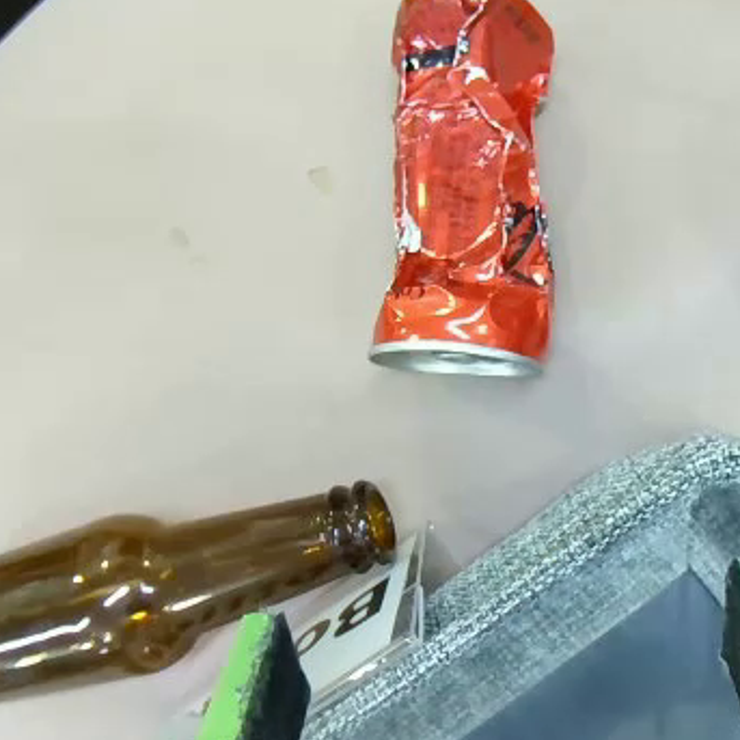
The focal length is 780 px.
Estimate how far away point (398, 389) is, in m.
0.26
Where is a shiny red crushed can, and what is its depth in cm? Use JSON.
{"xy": [467, 180], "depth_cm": 21.8}
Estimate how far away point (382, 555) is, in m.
0.23
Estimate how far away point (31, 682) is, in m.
0.23
